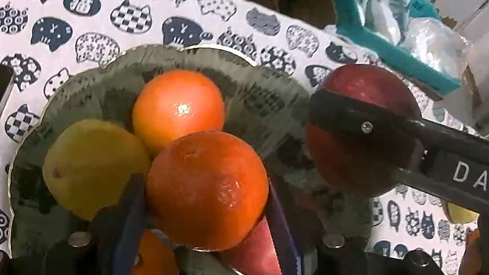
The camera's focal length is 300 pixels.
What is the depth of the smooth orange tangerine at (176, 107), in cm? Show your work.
True size: about 6.4 cm
Edges: (132, 125), (220, 90)
Size in the image = sqrt((220 - 132)^2 + (125 - 90)^2) = 95 px
Depth = focal length * true size / size in the image = 300 * 6.4 / 95 = 20.2 cm
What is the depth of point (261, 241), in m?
0.155
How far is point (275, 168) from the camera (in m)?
0.249
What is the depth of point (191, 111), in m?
0.192
